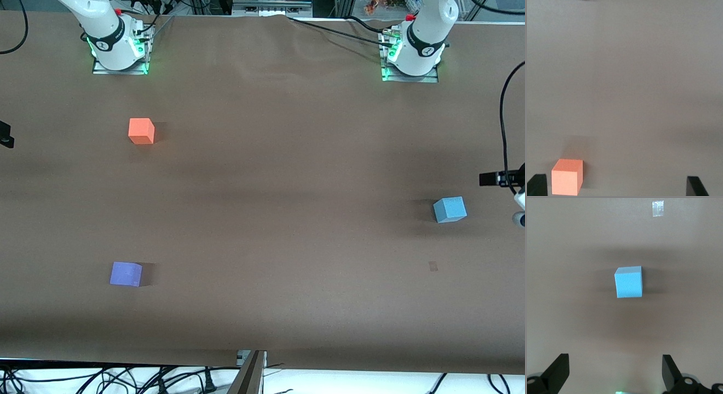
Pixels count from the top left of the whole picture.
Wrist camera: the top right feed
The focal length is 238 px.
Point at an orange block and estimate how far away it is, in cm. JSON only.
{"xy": [567, 177], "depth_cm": 54.8}
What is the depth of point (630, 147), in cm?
59.6
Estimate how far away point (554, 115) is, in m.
0.577
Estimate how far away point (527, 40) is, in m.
0.537
